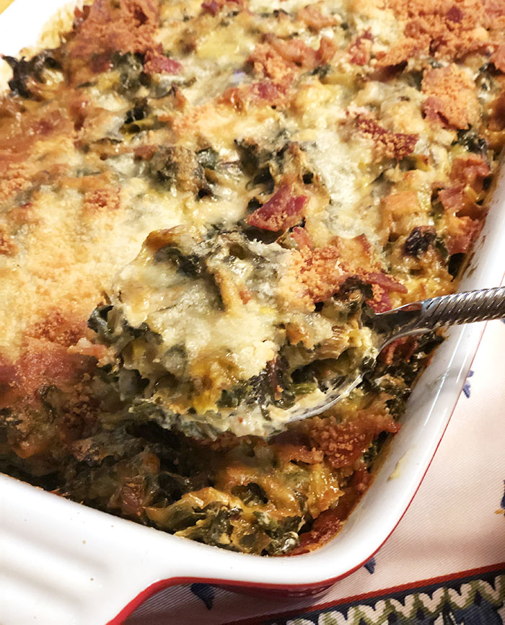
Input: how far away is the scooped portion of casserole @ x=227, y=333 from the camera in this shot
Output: 30.6 cm
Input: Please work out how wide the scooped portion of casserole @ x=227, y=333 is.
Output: 7.0 cm
